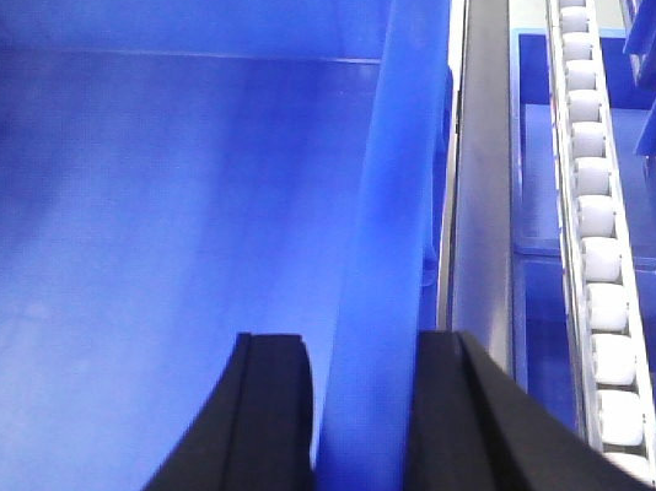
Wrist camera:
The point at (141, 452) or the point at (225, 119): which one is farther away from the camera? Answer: The point at (225, 119).
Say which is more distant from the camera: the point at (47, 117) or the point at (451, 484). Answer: The point at (47, 117).
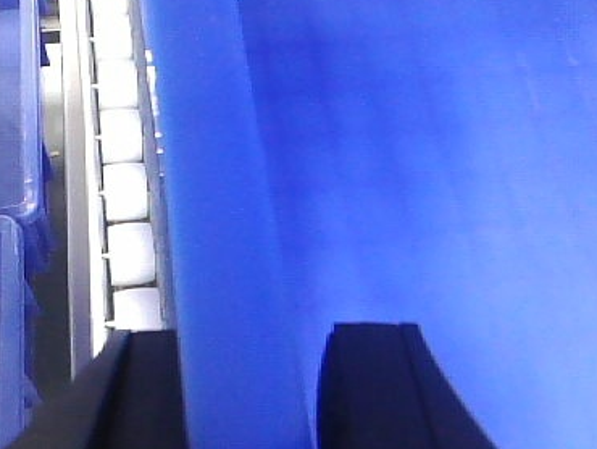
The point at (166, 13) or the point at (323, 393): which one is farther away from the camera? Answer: The point at (166, 13).
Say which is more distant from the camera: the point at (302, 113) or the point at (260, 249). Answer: The point at (302, 113).
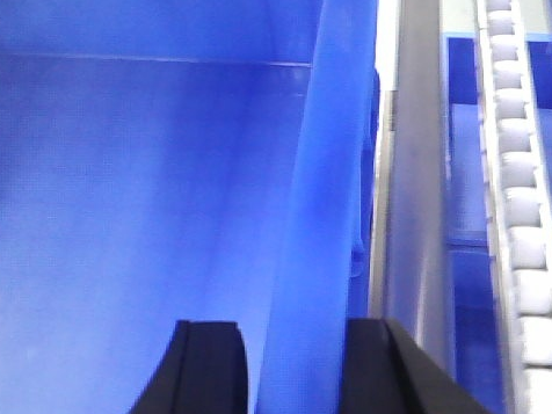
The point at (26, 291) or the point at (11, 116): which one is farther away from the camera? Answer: The point at (11, 116).
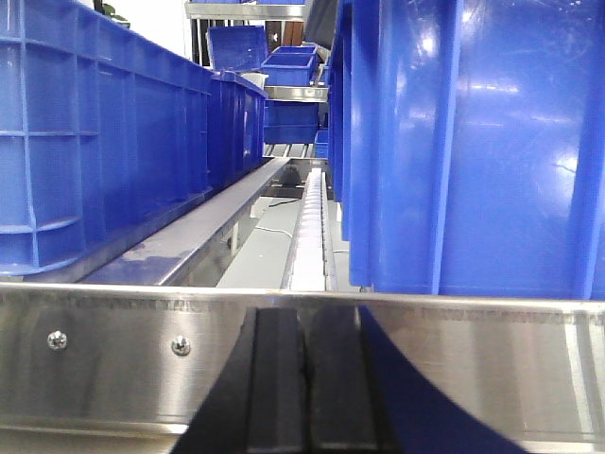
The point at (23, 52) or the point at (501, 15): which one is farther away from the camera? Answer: The point at (23, 52).
